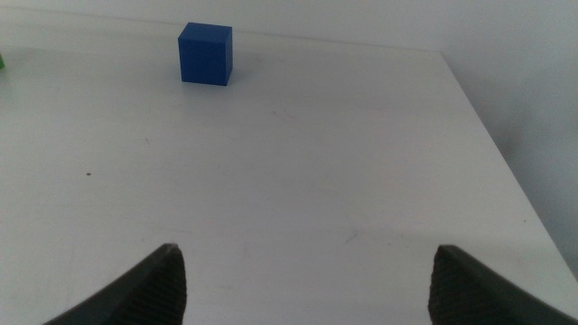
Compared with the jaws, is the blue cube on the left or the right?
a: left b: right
a
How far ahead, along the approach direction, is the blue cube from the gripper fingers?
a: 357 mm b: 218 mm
a
